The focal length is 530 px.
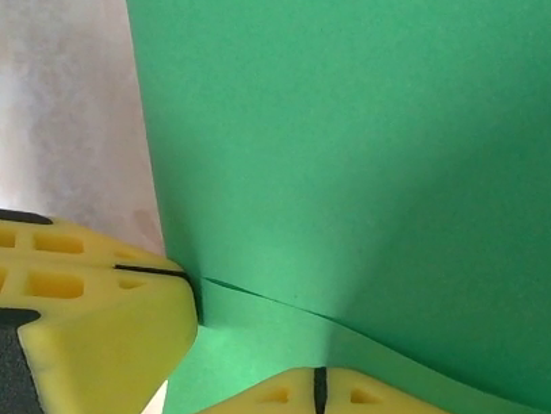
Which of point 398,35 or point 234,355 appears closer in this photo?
point 398,35

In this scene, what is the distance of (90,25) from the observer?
13.4 centimetres

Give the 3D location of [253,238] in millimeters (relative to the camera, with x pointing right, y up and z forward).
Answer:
(-4, -6, 102)

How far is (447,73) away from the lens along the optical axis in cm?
6.6

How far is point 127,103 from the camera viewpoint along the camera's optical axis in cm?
12.8

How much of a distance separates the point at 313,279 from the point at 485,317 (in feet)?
0.103

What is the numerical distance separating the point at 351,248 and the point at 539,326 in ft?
0.099

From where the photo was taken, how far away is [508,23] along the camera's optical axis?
5.9cm

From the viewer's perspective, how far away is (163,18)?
110mm

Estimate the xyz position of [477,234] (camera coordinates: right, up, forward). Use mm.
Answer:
(26, -4, 68)

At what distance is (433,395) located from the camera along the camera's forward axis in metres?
0.078

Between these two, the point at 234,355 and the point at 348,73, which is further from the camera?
the point at 234,355

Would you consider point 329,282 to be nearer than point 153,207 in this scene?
Yes

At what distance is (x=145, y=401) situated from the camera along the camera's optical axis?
0.107 m

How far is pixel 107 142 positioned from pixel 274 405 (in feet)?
0.287

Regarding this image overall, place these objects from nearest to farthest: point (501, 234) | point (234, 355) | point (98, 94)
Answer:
point (501, 234), point (234, 355), point (98, 94)

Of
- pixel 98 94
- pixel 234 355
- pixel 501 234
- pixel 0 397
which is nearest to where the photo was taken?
pixel 501 234

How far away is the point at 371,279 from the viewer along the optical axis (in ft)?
0.270

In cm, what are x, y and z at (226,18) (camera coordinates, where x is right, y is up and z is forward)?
(-0.9, 3.4, 9.6)

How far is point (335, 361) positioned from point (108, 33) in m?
0.091

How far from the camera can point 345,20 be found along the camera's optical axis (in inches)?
3.01

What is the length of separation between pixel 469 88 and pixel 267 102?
0.038m
